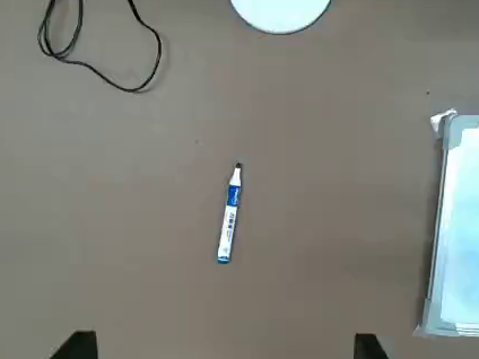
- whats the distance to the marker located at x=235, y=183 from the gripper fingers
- 433mm
